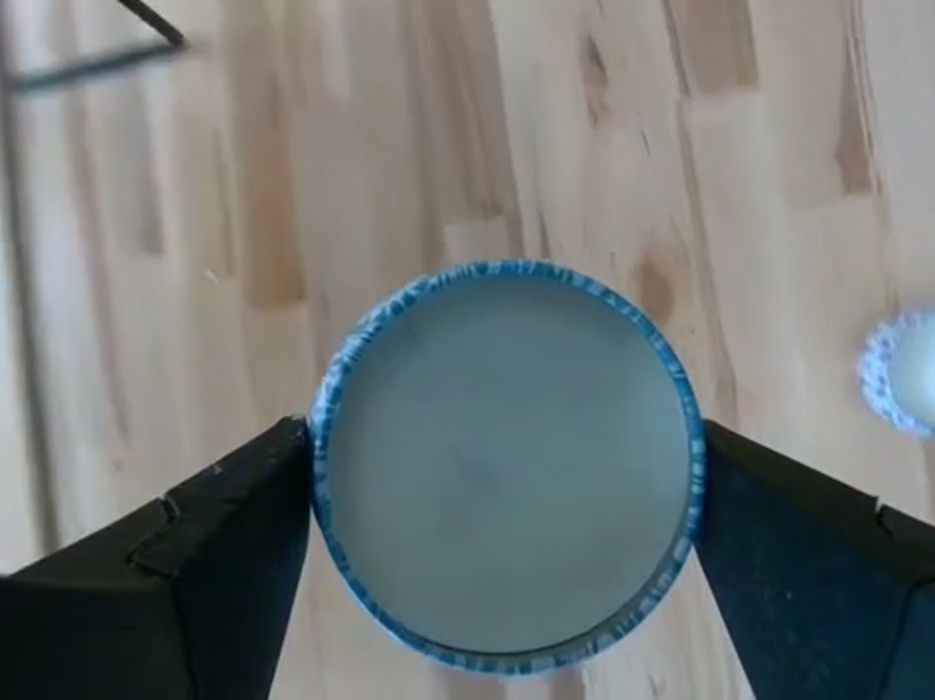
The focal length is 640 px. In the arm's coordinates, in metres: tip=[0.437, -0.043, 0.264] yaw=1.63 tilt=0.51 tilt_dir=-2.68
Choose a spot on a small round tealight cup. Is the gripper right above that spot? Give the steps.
Small round tealight cup: at (500, 460)
Where the gripper would land: (498, 462)
Offset right in the picture ≈ 0.002 m
Offset up in the picture ≈ 0.001 m
Picture right, in the arm's axes = (cos(yaw), sin(yaw)) = (cos(1.63), sin(1.63)) = (-0.059, 0.998)
Picture up, in the arm's axes = (-sin(yaw), cos(yaw)) = (-0.998, -0.059)
Move = offset right · picture right + offset up · picture up = 0.002 · (-0.059, 0.998) + 0.001 · (-0.998, -0.059) = (-0.001, 0.002) m
Target = tip + move = (0.437, -0.043) + (-0.001, 0.002) = (0.436, -0.041) m
Distance to move = √((-0.001)² + 0.002²) = 0.002 m
Lined up (within 0.02 m)? 0.002 < 0.02, so yes
